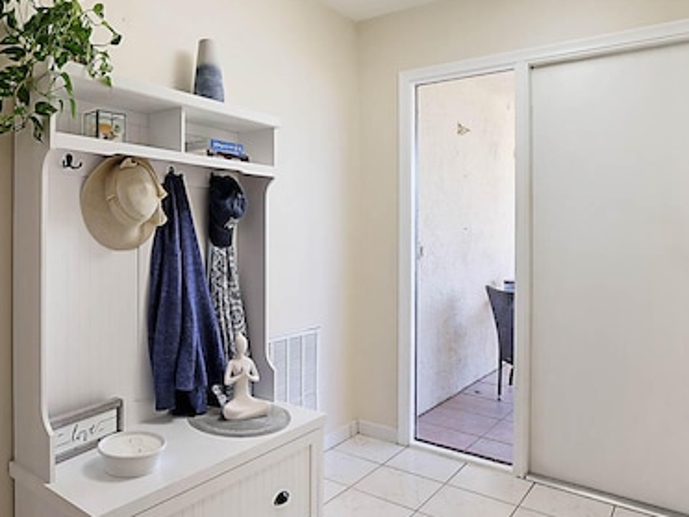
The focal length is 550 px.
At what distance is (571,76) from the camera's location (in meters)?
2.72

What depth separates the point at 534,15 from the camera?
2.76 m

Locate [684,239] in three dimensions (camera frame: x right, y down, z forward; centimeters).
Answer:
(141, -9, 253)

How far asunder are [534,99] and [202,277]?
72.8 inches

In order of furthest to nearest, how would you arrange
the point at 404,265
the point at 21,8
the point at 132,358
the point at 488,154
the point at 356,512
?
1. the point at 488,154
2. the point at 404,265
3. the point at 356,512
4. the point at 132,358
5. the point at 21,8

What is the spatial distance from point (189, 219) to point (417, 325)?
5.94ft

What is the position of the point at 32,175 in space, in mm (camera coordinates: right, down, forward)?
(-929, -248, 1499)

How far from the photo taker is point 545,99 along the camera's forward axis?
2.79 metres

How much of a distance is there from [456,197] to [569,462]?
195cm

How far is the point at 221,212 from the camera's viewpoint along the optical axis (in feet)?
7.26

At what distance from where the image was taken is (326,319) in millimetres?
3086

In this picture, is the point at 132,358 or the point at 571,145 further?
the point at 571,145

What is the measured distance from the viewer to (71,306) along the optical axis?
69.1 inches

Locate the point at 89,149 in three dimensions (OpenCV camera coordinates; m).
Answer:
(-0.78, -0.33, 1.56)

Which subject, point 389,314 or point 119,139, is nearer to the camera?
point 119,139

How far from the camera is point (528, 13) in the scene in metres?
2.77

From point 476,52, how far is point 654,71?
0.79m

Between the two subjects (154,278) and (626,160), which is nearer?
(154,278)

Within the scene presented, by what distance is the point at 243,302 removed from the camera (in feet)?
7.91

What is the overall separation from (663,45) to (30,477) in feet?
9.65

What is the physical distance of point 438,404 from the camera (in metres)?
4.05

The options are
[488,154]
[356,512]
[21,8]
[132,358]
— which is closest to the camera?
[21,8]

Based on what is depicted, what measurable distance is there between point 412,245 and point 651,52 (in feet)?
4.57
